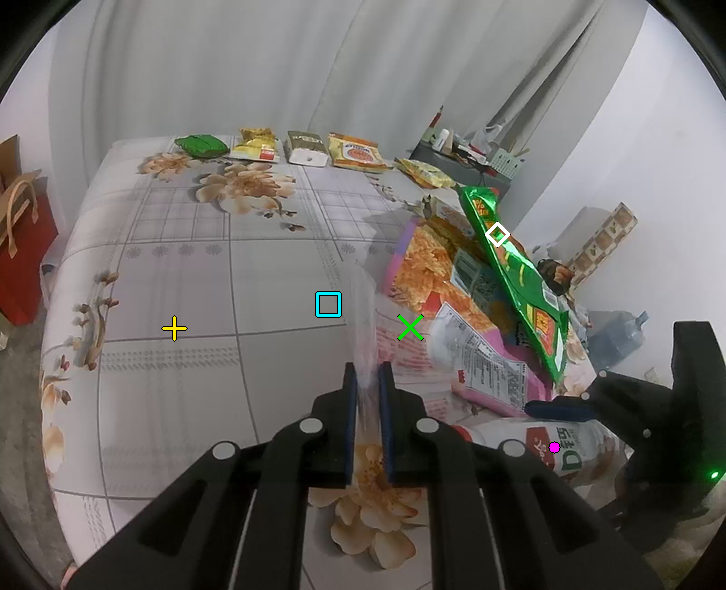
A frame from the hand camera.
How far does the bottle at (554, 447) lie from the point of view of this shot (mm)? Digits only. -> 127
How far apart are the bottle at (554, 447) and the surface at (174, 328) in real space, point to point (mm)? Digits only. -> 255
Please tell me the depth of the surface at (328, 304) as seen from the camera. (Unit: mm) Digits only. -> 215
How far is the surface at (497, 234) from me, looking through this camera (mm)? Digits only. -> 319
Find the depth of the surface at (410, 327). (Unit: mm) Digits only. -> 196
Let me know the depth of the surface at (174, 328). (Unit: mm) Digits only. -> 152
